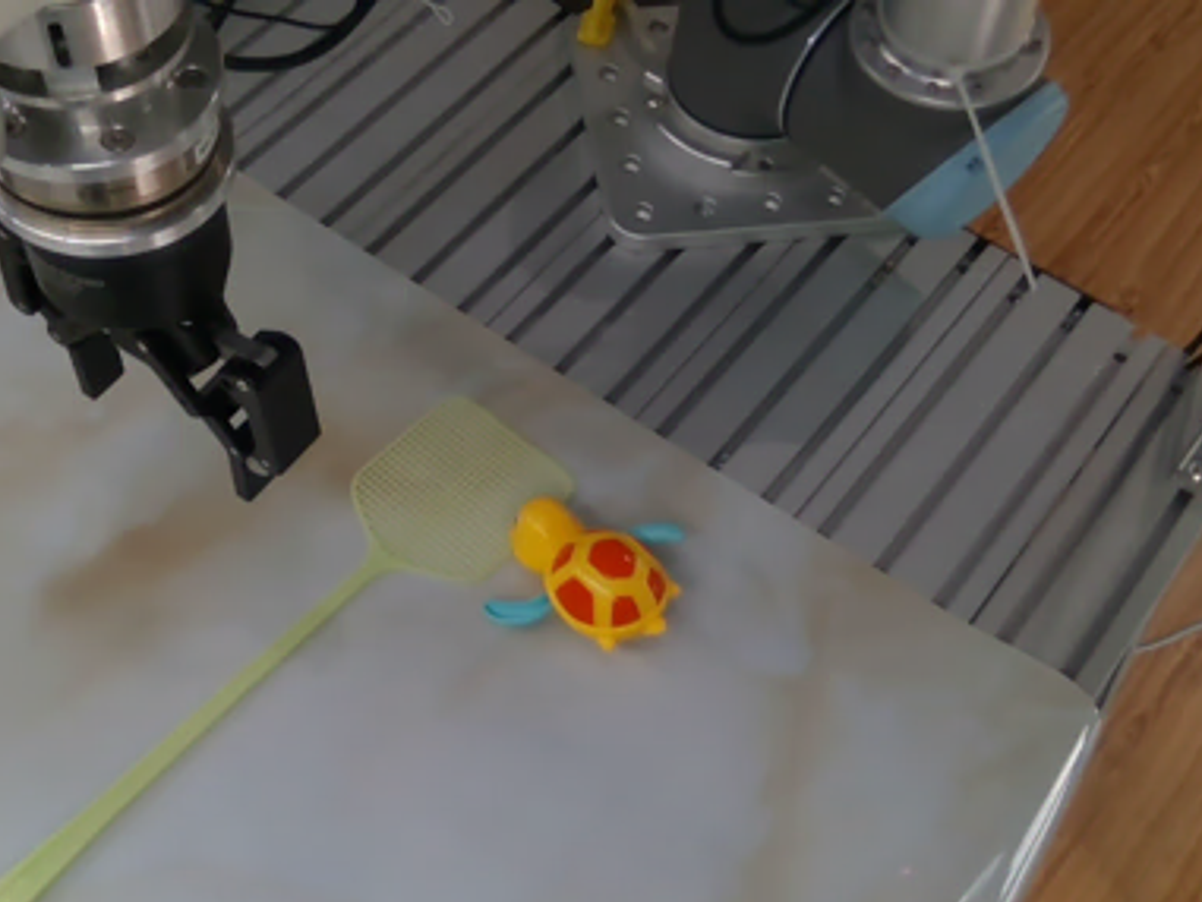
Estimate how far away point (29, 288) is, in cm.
60.8
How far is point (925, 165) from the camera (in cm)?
86.6
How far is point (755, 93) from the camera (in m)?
0.94
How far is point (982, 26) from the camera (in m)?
0.79
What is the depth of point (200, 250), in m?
0.52
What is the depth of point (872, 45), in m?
0.84
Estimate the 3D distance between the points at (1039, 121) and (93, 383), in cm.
57.3
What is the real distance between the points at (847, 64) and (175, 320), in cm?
51.8
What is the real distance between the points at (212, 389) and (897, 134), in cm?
49.1
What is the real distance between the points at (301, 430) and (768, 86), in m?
0.50
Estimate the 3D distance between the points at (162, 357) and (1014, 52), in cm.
52.9
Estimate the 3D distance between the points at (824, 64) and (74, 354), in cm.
51.8
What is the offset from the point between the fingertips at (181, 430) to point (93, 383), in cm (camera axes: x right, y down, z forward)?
-4.0, -2.1, 0.2
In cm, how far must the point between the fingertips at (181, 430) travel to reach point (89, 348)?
5.3
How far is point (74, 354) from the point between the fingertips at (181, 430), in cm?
5.6
